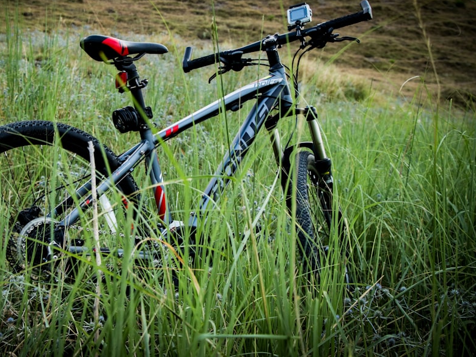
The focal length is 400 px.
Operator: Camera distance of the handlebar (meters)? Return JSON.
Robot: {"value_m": 1.38}
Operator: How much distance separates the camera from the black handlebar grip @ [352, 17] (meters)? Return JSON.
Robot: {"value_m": 1.26}
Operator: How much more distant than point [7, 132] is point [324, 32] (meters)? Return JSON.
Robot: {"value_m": 0.26}
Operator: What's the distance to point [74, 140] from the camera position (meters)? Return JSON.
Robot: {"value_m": 1.16}
